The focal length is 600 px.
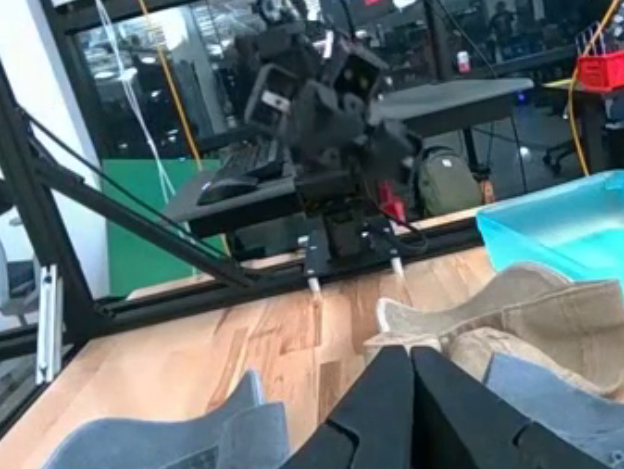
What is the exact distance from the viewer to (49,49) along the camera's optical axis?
3.764 meters

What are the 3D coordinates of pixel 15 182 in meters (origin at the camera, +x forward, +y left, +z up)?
(0.778, 0.365, 0.063)

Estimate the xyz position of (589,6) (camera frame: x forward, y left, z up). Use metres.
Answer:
(3.541, -1.667, 1.363)

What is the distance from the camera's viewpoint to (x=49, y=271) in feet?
2.631

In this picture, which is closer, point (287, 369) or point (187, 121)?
point (287, 369)

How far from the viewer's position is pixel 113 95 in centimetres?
378.3

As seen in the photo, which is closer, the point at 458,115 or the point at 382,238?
the point at 382,238

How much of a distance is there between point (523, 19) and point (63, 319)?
3521 mm

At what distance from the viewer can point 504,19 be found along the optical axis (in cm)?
363.6

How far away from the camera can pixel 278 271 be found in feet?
2.708

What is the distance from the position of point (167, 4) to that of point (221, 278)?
11.011 feet

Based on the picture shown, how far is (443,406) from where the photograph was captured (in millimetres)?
77

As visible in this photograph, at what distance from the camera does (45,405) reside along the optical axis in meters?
0.656

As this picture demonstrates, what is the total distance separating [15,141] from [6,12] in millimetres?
3414

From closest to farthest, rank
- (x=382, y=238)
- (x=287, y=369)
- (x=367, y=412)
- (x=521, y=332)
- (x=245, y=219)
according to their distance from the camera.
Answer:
(x=367, y=412)
(x=521, y=332)
(x=287, y=369)
(x=382, y=238)
(x=245, y=219)

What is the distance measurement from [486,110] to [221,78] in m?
2.803

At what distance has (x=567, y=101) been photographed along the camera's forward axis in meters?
2.622

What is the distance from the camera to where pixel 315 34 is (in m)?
0.613

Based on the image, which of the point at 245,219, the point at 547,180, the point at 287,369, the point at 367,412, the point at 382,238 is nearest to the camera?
the point at 367,412

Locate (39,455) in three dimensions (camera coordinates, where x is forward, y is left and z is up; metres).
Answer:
(0.545, 0.242, -0.198)

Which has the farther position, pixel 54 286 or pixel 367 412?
pixel 54 286

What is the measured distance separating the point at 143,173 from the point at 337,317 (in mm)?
3209

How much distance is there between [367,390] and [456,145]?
3.502 m
